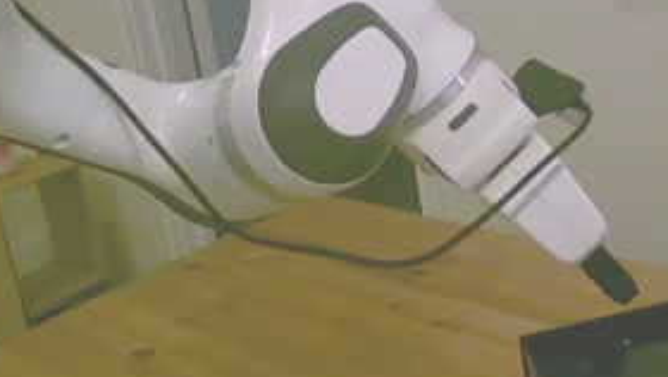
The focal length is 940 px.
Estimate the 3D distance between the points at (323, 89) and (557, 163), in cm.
14.7
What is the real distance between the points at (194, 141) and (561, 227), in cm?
22.3
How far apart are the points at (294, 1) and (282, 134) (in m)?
0.08
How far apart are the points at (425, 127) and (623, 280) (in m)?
0.19
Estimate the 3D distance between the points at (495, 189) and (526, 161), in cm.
2.5
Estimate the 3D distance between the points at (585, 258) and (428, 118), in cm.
15.4
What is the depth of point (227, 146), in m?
0.52
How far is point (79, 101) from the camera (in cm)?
53.5
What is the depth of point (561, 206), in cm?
55.4
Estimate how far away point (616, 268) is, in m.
0.65
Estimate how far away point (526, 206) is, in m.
0.55
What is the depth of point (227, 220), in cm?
58.5
